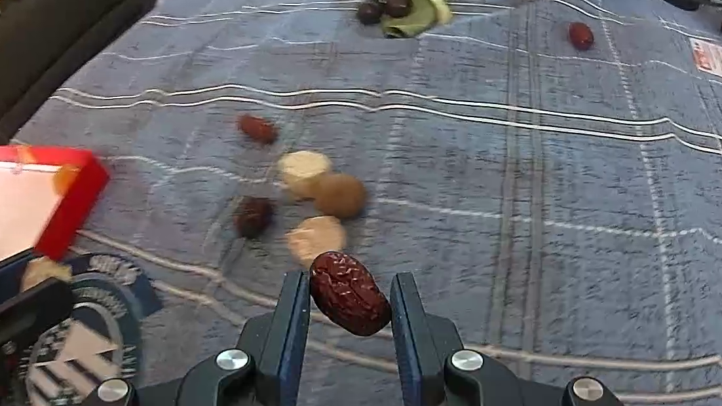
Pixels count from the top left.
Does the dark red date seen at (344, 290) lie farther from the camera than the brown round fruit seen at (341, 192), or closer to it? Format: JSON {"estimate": "closer"}
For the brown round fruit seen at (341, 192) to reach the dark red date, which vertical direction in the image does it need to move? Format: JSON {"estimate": "down"}
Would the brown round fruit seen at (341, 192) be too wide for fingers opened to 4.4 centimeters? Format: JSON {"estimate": false}
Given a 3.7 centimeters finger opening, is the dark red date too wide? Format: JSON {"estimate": false}
